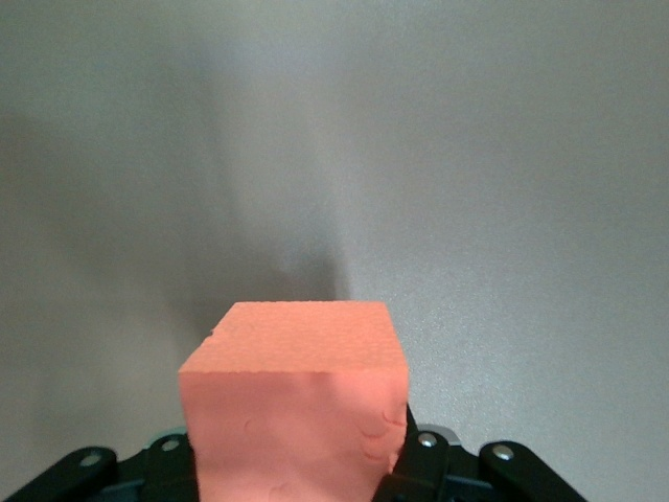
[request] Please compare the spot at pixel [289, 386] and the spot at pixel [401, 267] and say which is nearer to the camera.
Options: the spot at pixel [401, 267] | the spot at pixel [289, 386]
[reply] the spot at pixel [289, 386]
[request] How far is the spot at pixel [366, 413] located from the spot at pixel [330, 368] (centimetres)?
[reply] 1.6 centimetres.
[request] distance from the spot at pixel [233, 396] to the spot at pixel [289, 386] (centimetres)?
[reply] 1.6 centimetres.
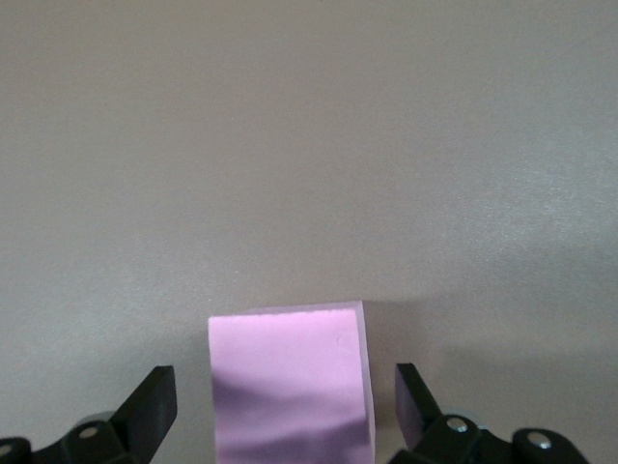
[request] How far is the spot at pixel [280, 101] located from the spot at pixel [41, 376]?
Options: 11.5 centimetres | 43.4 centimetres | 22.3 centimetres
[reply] 22.3 centimetres
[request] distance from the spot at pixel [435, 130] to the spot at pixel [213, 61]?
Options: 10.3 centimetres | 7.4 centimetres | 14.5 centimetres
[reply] 14.5 centimetres
